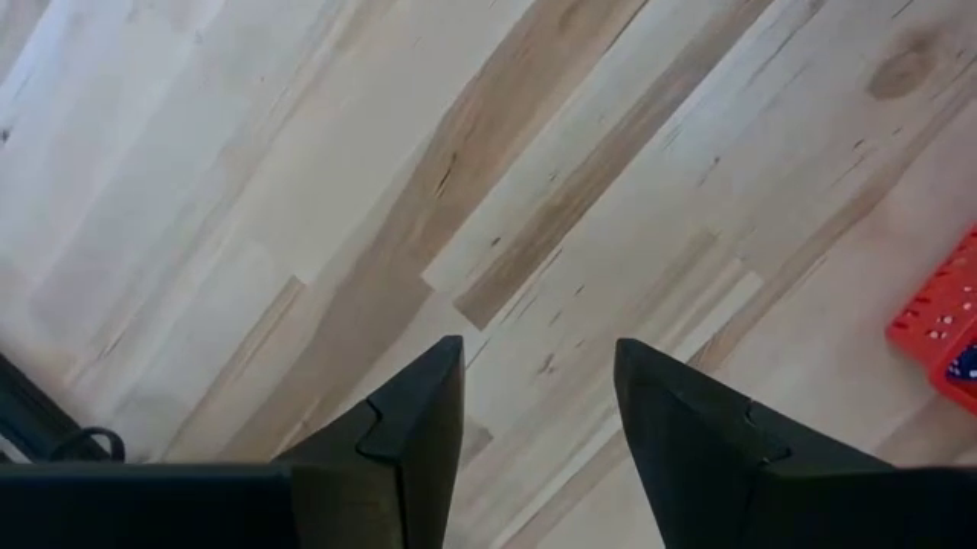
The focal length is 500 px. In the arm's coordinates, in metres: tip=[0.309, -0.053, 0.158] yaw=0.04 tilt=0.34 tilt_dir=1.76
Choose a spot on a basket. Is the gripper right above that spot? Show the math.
Basket: at (944, 311)
Where the gripper would land: (528, 310)
Offset right in the image ≈ 0.169 m
Offset up in the image ≈ 0.003 m
Image right, in the arm's axes = (cos(yaw), sin(yaw)) = (cos(0.04), sin(0.04)) = (0.999, 0.040)
Image up, in the arm's axes = (-sin(yaw), cos(yaw)) = (-0.040, 0.999)
Move = offset right × image right + offset up × image up = 0.169 × (0.999, 0.040) + 0.003 × (-0.040, 0.999) = (0.169, 0.010) m
Target = tip + move = (0.309, -0.053) + (0.169, 0.010) = (0.478, -0.043) m
Distance to move = √(0.169² + 0.010²) = 0.169 m
Lined up (within 0.02 m)? 0.169 ≥ 0.02, so no
